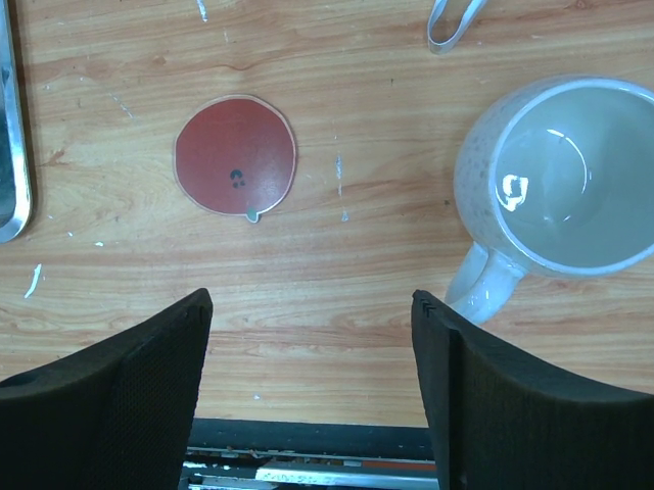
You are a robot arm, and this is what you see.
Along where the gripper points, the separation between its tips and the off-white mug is 113 millimeters.
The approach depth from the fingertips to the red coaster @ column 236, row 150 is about 156 millimeters.
